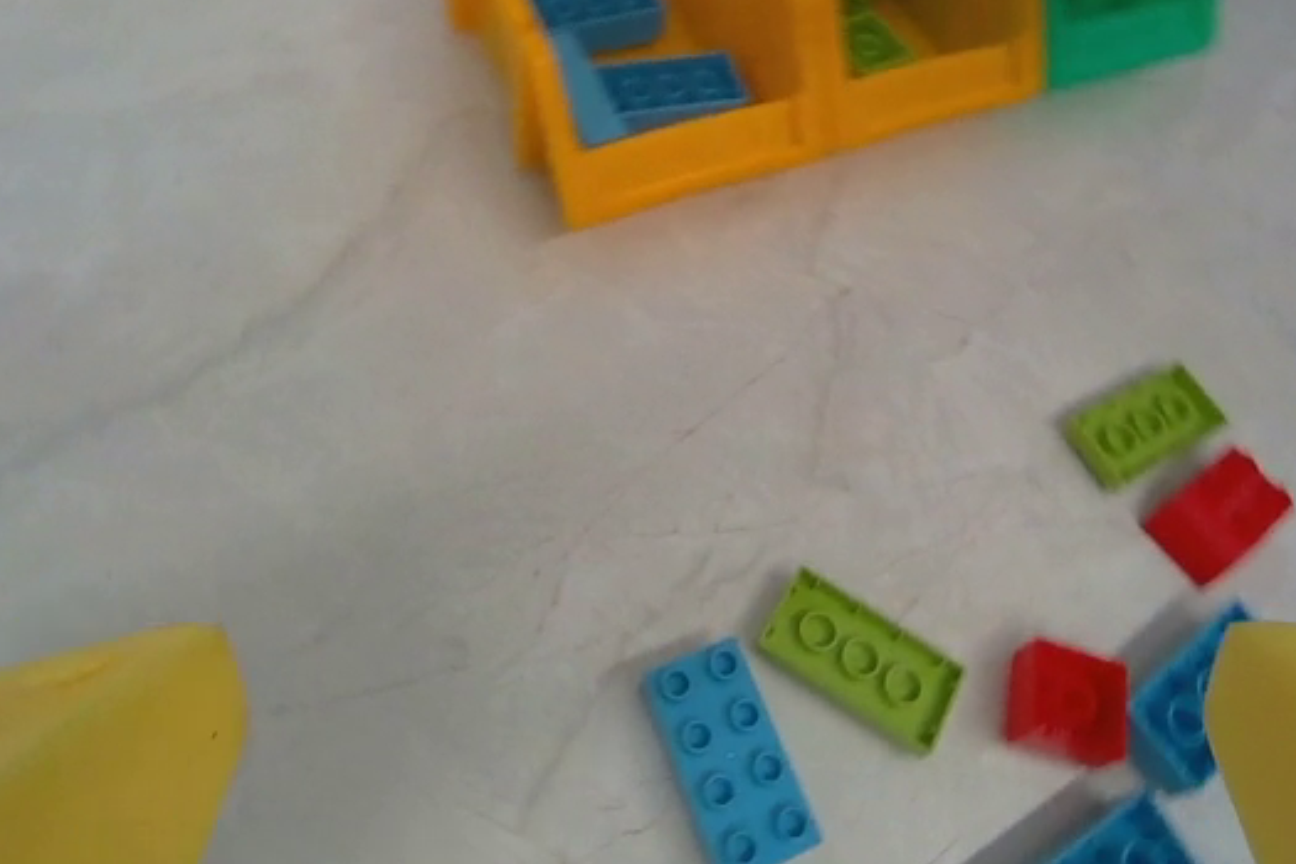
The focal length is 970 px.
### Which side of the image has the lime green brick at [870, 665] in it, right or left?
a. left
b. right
b

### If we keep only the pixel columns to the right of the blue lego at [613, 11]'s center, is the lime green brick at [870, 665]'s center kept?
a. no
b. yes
b

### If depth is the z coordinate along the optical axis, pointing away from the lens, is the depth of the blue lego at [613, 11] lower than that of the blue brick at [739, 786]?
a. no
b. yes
a

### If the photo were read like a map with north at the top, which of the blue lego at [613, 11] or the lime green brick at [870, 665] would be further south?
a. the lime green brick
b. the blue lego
a

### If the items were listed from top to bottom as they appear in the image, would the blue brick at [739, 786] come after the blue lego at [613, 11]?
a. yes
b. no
a

